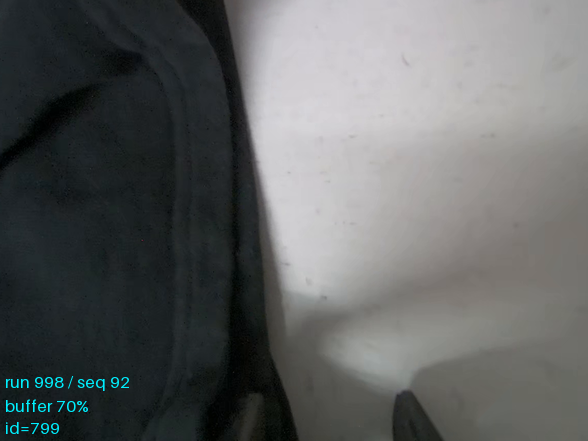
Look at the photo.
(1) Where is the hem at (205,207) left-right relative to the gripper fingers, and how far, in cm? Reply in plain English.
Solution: Compared with the fingertips, the hem at (205,207) sits off to the side by 3.8 centimetres left.
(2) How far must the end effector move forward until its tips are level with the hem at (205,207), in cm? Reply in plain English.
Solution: Along the gripper's pointing direction, the hem at (205,207) lies ahead of the fingertips by 3.7 centimetres.
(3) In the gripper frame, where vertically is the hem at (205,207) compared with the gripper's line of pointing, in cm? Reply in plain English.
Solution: Relative to where the jaws point in the wrist view, the hem at (205,207) is 3.9 centimetres up.
